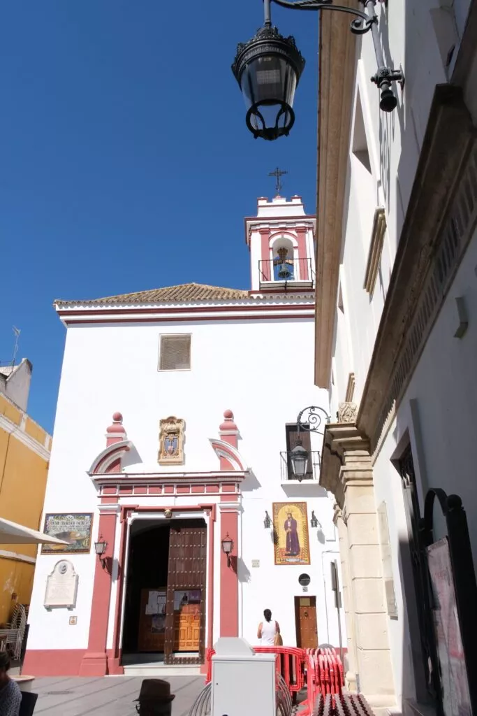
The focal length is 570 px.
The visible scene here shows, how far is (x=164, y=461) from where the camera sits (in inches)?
596

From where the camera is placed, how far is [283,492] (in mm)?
14703

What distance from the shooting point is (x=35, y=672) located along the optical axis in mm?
13312

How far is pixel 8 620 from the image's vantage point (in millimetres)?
18281

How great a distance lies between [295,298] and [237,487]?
19.2ft

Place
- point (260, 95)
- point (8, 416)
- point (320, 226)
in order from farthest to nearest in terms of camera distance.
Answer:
point (8, 416)
point (320, 226)
point (260, 95)

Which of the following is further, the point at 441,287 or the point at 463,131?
the point at 441,287

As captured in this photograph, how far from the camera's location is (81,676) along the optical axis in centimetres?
1297

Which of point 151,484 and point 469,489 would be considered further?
point 151,484

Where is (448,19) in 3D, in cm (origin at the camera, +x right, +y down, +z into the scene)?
(113, -181, 308)

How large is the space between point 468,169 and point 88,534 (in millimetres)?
13717

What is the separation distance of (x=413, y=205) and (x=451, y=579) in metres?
1.90

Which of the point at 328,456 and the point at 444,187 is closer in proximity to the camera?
the point at 444,187

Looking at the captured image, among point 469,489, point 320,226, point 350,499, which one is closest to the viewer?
point 469,489

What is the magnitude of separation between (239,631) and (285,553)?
6.72 feet

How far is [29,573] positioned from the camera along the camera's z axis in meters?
20.6

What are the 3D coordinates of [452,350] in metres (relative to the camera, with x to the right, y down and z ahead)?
(1.21, -0.04, 3.25)

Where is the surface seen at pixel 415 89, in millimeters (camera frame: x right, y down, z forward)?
(1118, -1687, 3621)

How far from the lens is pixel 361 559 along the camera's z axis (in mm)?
6488

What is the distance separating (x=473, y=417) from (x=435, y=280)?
87 cm

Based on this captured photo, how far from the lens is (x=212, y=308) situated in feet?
56.2

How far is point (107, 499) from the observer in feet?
48.4

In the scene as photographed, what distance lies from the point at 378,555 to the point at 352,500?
28.2 inches
